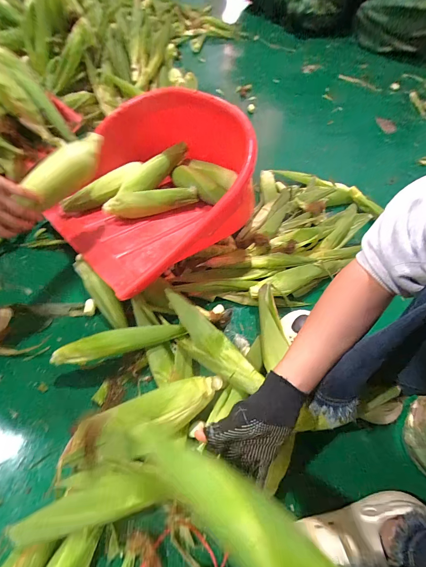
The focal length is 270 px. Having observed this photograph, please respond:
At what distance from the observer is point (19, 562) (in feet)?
1.159

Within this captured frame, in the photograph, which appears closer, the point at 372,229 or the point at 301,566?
the point at 301,566

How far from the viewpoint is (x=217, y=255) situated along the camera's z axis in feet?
2.101

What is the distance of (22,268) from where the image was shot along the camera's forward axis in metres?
0.653

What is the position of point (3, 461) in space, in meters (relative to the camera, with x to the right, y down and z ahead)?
(-0.343, 0.291, 0.439)

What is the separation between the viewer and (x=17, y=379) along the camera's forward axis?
0.505 metres

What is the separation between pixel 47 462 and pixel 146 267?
37.9cm

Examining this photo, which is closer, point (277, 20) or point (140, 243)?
point (140, 243)

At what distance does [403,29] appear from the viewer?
1.403 meters

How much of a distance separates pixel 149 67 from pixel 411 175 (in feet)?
3.437

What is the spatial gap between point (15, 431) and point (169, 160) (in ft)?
2.252

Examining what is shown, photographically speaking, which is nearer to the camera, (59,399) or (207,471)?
(207,471)

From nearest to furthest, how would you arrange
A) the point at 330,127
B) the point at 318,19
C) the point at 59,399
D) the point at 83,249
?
the point at 59,399, the point at 83,249, the point at 330,127, the point at 318,19

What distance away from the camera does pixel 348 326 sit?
325 millimetres

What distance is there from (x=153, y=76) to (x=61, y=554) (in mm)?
1341

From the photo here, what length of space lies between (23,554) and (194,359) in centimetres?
34.2

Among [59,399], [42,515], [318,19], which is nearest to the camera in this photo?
[42,515]

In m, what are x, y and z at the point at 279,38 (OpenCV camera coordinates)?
(0.368, -1.358, 1.487)

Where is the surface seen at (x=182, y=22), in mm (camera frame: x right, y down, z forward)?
(-168, -1435, 1472)

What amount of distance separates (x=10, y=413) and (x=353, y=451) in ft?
2.037

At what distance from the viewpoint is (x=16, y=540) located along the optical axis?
349 millimetres

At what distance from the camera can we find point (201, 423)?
471 mm

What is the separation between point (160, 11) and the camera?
4.790 feet
